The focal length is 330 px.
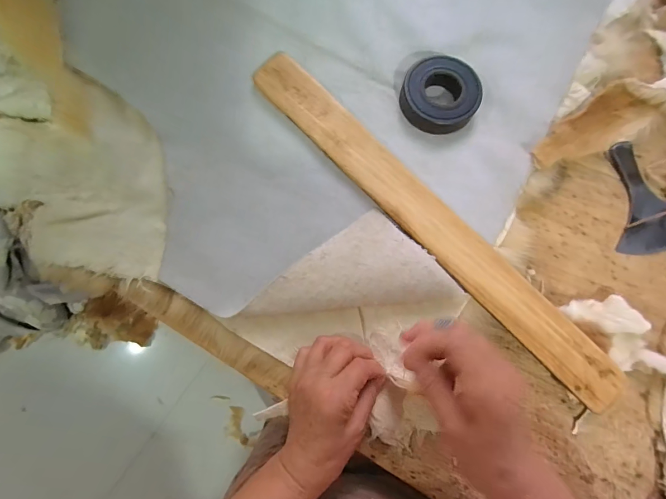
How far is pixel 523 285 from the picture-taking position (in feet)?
1.104

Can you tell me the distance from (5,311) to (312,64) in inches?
50.33

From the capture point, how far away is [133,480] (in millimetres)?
1091

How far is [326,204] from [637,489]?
1.361ft

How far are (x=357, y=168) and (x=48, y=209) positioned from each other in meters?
0.323

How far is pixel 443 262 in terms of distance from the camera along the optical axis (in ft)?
1.123

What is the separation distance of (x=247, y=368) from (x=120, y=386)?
1.131 metres

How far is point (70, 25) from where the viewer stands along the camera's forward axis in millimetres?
375

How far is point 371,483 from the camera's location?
0.358m

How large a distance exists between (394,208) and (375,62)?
7.35 inches

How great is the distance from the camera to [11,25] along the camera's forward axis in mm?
359

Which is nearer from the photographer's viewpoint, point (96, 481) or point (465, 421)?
point (465, 421)

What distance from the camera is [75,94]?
359 mm

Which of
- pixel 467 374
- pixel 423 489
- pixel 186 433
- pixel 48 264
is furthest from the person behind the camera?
pixel 186 433

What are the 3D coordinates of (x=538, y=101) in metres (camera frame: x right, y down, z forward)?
(0.237, -0.172, 0.383)

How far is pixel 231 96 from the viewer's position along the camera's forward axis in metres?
0.384

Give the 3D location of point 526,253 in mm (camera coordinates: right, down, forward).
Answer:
(210, 4, 359)

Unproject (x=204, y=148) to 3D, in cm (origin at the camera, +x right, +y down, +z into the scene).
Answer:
(-14.3, -11.2, 36.9)

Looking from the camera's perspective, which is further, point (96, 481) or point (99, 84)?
point (96, 481)

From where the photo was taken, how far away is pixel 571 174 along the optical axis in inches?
15.05

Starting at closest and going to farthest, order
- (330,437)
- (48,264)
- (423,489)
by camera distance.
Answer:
(330,437), (423,489), (48,264)

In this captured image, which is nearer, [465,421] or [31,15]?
[465,421]

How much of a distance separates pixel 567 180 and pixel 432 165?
0.521 ft
